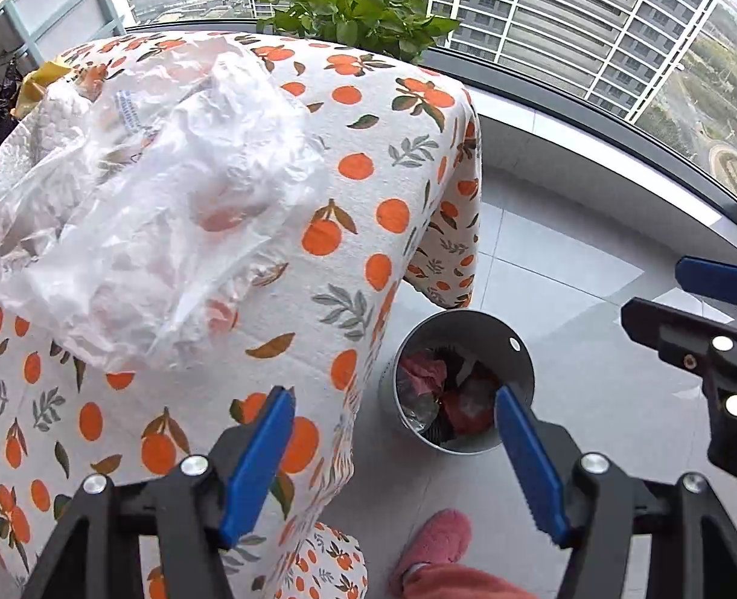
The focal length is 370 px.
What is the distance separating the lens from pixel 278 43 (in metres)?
0.248

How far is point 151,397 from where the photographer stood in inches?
5.94

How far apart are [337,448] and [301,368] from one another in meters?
0.054

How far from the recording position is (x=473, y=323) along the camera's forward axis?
570mm

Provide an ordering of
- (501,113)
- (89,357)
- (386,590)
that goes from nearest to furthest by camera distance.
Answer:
(89,357)
(386,590)
(501,113)

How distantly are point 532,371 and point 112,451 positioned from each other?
0.528 meters

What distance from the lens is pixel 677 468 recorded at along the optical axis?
2.274 ft

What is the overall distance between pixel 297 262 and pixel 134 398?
10.7cm

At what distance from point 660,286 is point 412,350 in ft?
2.815

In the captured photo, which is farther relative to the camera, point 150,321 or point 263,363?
point 263,363

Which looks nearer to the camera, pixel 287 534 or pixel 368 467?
pixel 287 534

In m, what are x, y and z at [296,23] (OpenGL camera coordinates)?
(-0.180, 0.638, -0.674)

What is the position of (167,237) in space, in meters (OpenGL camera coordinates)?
(-0.073, 0.022, -0.119)

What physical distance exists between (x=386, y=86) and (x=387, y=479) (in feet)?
2.344

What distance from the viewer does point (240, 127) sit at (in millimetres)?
134

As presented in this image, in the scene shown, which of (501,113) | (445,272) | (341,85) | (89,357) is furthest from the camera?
(501,113)

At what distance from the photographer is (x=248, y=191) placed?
0.143m

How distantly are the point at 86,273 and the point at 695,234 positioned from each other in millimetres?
1327

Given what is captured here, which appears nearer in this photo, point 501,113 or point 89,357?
point 89,357

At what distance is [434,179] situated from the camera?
22.1cm

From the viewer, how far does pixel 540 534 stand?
66.0cm

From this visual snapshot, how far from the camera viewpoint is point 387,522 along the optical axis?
681 millimetres

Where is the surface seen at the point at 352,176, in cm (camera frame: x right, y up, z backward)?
(-0.9, 6.7, -19.5)
